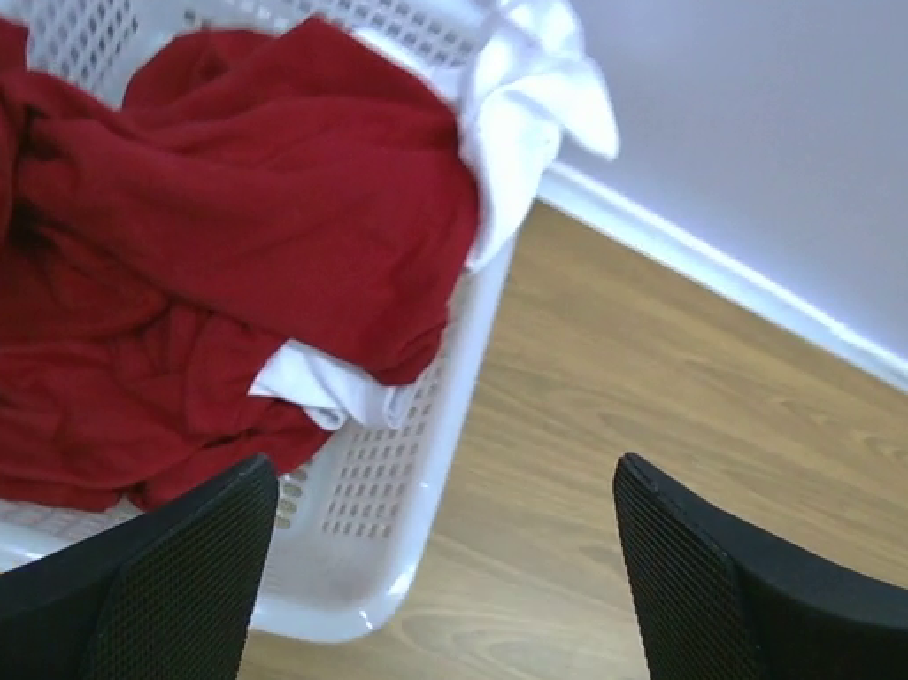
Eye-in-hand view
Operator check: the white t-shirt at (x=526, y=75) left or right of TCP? right
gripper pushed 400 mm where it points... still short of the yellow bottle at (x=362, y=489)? Yellow bottle not found.
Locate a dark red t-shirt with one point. (x=165, y=287)
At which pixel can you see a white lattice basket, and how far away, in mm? (x=370, y=498), 346 mm
